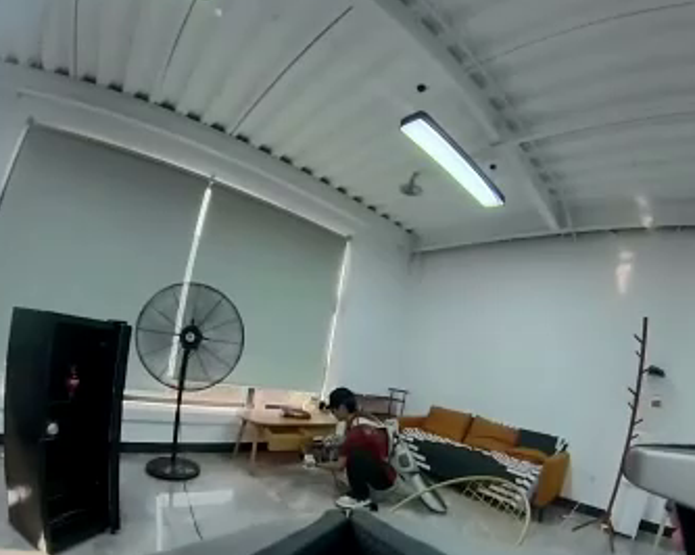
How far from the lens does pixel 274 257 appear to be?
3.27 meters

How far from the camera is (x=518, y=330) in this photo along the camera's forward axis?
2999 mm

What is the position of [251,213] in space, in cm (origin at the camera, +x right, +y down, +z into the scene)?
(-95.7, -66.2, 317.1)

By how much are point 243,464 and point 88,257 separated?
85.67 inches

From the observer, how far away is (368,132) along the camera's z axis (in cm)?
256.1

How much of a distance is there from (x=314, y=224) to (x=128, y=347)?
2.60m

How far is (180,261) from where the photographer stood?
268.1 centimetres

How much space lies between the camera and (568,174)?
237.6cm

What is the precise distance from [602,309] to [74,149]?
15.801 ft

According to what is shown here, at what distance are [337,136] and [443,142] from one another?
1.03 meters

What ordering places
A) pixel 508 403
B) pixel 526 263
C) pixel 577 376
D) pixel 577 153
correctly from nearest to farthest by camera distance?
pixel 577 153, pixel 577 376, pixel 508 403, pixel 526 263

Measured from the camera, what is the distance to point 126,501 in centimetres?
129.4

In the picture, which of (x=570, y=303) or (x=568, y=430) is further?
(x=570, y=303)

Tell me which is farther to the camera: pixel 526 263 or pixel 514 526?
pixel 526 263

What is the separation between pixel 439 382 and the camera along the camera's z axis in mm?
3439

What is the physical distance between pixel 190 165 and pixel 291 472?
290.7cm

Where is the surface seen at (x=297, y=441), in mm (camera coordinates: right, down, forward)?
(-407, 1302, 2273)

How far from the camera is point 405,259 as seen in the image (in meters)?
4.32

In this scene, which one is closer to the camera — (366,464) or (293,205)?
(366,464)

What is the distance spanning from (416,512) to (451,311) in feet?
7.68

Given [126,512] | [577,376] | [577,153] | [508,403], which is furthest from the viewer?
[508,403]

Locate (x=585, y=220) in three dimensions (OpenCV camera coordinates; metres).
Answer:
(2.245, -0.644, 2.679)

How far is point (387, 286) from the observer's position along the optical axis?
13.310 ft
